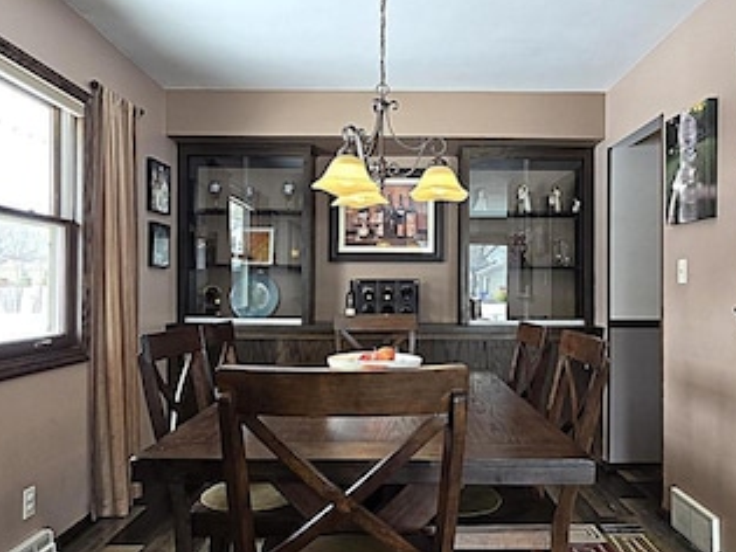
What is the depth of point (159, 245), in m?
4.545
